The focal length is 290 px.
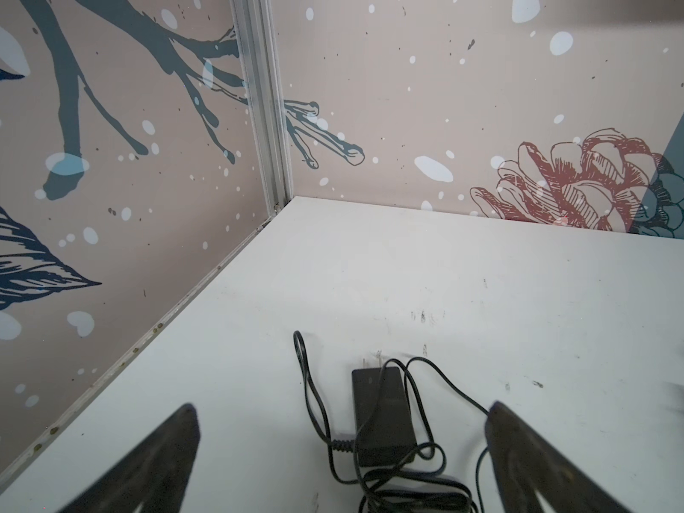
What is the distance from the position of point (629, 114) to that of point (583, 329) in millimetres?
289

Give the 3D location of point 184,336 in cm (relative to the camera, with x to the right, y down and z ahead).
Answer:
(-14.7, 7.0, 26.9)

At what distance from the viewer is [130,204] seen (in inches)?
11.67

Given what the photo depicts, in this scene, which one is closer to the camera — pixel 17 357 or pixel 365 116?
pixel 17 357

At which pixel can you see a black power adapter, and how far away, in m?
[378, 413], 0.185 m

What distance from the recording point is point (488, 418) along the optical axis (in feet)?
0.309

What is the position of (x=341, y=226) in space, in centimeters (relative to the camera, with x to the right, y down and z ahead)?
(-0.1, -4.1, 41.8)

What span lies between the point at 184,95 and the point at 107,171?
0.131 meters

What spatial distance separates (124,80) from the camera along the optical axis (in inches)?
10.76

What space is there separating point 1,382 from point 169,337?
0.114 meters

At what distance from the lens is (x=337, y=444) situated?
187mm

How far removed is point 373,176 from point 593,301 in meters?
0.330

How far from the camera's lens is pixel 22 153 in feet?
0.698

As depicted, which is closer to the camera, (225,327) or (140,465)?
(140,465)

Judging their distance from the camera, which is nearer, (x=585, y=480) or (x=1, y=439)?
(x=585, y=480)

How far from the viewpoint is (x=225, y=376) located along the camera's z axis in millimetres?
235

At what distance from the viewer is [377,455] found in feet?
0.573

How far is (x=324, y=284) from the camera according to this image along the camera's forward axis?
1.050 feet
